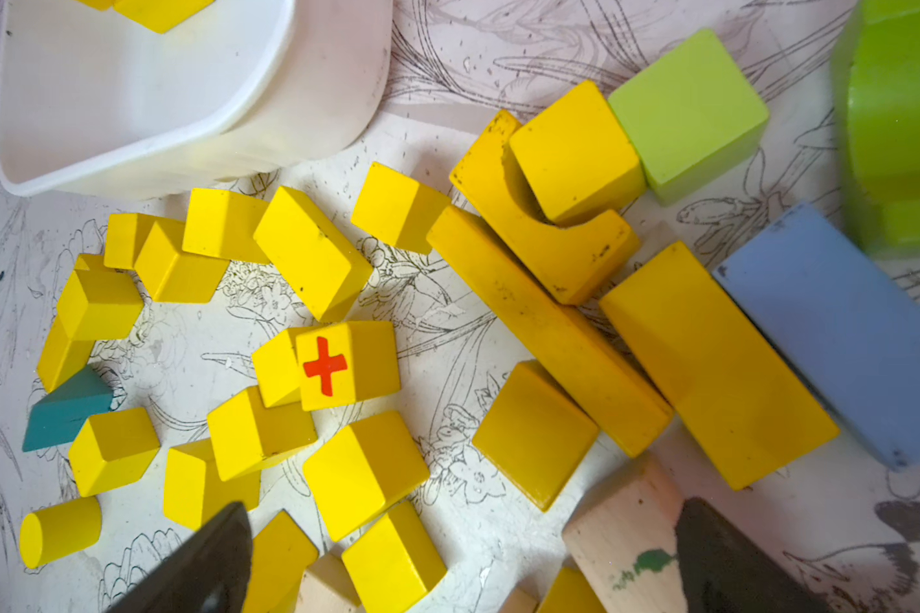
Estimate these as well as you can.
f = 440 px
If a hook dragged the blue block at x=907, y=388 horizontally until it reached the nearer side edge of the picture, would it move right or left? right
Would the blue block at x=907, y=388 have to move leftward in the image to sit directly above or below the yellow block at x=755, y=420? yes
After a left-right flip of the image, is the red cross at x=324, y=366 to the left or right of the yellow block at x=755, y=420? right
